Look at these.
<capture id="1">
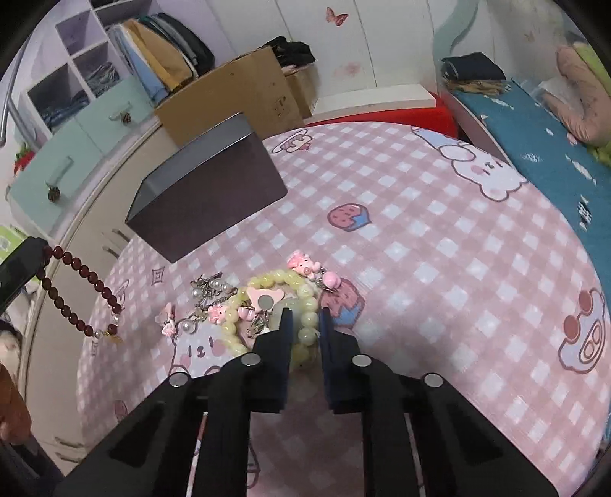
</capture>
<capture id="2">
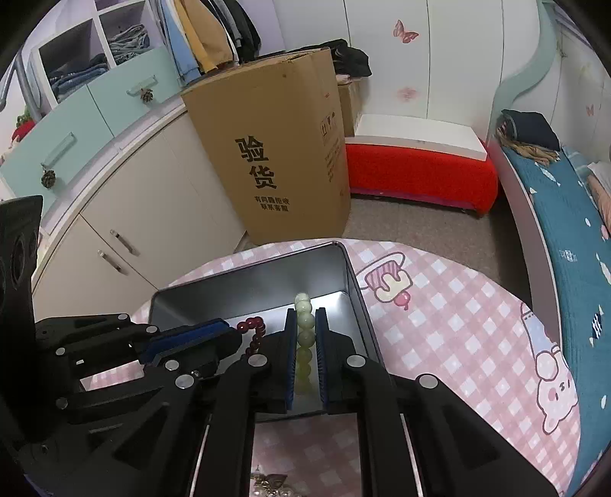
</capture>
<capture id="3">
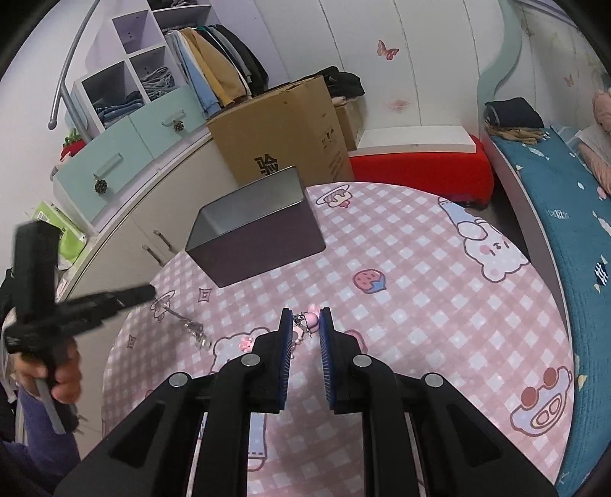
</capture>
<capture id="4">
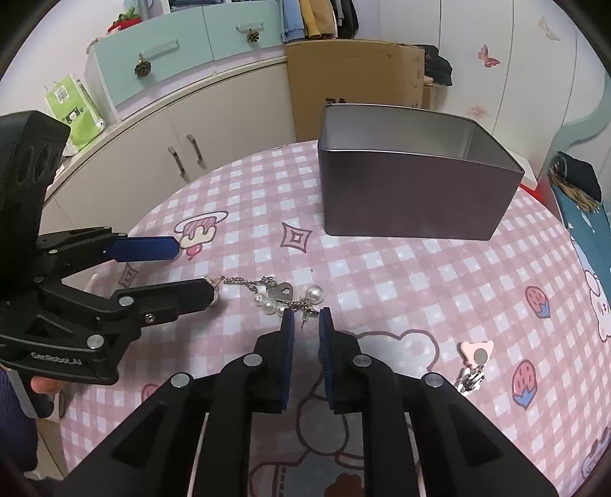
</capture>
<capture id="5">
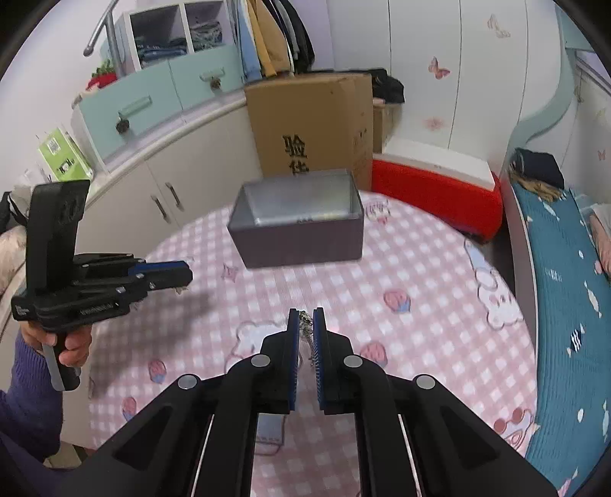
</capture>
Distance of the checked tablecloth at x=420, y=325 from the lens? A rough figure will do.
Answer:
21 cm.
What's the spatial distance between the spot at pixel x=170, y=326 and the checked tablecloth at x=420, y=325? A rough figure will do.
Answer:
28 cm.
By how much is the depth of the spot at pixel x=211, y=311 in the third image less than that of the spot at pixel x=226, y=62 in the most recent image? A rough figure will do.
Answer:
48 cm.
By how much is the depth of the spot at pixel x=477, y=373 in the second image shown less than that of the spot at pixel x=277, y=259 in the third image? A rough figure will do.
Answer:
13 cm.
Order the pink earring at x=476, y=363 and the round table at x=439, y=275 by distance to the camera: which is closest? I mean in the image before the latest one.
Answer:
The pink earring.
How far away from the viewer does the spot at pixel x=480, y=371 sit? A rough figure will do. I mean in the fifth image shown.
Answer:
16 cm.
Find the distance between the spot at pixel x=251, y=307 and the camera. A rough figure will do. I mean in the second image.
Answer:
19 cm.
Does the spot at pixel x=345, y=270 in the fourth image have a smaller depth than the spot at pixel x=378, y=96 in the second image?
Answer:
Yes.
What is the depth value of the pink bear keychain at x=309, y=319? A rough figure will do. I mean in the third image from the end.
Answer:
13 cm.
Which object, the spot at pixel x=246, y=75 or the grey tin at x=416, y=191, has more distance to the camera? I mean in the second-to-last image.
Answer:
The spot at pixel x=246, y=75.
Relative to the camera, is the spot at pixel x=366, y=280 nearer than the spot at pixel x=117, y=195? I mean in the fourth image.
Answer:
Yes.
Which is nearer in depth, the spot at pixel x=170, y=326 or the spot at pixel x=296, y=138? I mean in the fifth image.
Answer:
The spot at pixel x=170, y=326.
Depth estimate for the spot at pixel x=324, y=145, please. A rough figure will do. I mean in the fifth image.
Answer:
82 cm.
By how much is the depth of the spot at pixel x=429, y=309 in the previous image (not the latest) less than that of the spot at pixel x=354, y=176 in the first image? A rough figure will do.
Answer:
7 cm.
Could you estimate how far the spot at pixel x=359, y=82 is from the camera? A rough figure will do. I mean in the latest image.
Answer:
70 cm.
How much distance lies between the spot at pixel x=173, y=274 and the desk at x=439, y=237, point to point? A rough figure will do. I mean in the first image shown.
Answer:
23 cm.
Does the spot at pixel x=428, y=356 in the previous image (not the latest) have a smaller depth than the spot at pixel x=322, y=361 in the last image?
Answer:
No.
